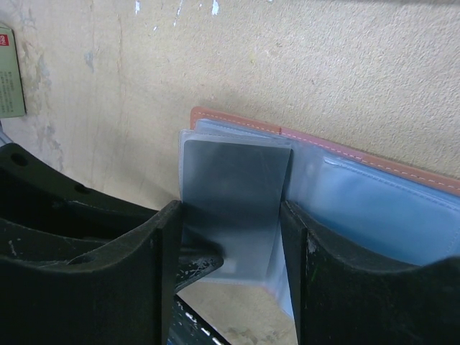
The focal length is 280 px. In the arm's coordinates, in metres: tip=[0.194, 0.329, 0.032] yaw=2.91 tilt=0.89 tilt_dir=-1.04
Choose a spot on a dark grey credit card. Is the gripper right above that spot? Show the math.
Dark grey credit card: at (233, 194)
Going straight down, the gripper lands at: (232, 206)
Gap right in the picture ≈ 0.002 m
Gap up in the picture ≈ 0.008 m
Picture right, in the arm's axes = (cos(yaw), sin(yaw)) = (cos(2.91), sin(2.91)) = (-0.973, 0.230)
Picture up, in the arm's axes = (-sin(yaw), cos(yaw)) = (-0.230, -0.973)
Move = gap right × picture right + gap up × picture up = 0.002 × (-0.973, 0.230) + 0.008 × (-0.230, -0.973) = (-0.004, -0.007) m
Goal = tip + move = (0.194, 0.329) + (-0.004, -0.007) = (0.190, 0.322) m
Length of the move = √((-0.004)² + (-0.007)²) = 0.008 m
Lined up (within 0.02 m)? 0.008 < 0.02, so yes
